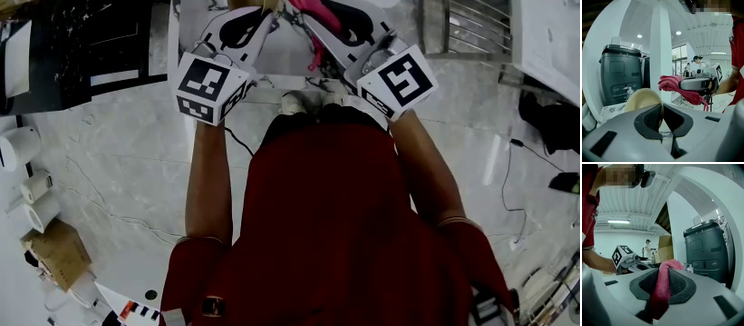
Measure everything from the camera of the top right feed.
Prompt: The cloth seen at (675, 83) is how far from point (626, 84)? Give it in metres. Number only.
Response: 0.577

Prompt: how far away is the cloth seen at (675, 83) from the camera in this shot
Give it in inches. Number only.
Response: 4.9

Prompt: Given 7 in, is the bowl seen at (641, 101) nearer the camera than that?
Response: yes

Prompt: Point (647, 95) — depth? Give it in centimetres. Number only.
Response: 12.3

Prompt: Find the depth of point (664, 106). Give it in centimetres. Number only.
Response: 9.5

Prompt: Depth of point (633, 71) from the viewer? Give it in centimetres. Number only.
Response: 52.9

